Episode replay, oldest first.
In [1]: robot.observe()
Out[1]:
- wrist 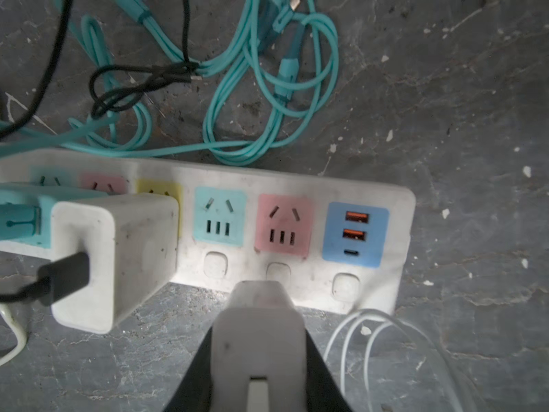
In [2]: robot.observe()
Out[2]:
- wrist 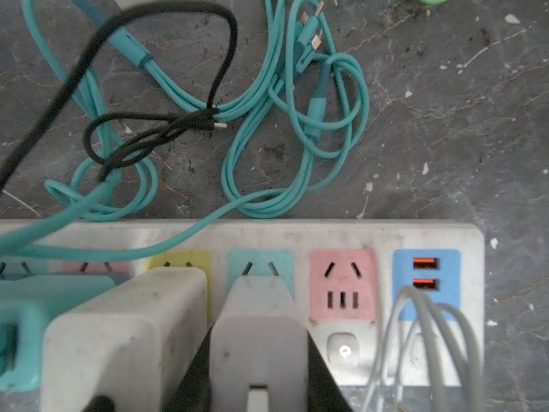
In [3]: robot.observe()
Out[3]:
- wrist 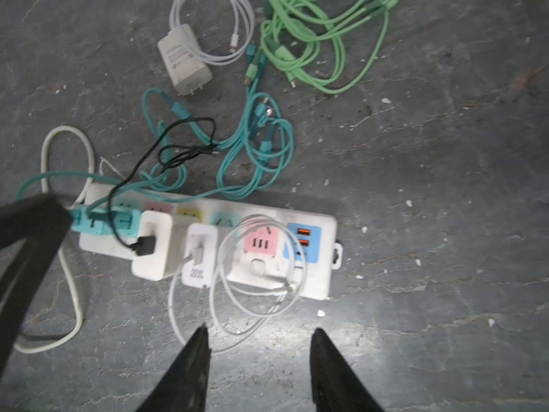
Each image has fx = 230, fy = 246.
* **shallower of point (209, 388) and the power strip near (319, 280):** The power strip near (319, 280).
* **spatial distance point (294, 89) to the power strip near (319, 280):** 20.1 cm.
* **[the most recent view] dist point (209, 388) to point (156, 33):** 43.1 cm.
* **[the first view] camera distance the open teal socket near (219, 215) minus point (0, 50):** -2.8 cm.
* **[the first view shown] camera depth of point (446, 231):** 16.4 cm.
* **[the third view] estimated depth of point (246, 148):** 27.6 cm.
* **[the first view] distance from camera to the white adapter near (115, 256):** 9.5 cm.
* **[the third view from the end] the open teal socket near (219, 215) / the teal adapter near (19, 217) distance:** 9.3 cm.
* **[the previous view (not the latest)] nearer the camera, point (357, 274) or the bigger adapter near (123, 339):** The bigger adapter near (123, 339).
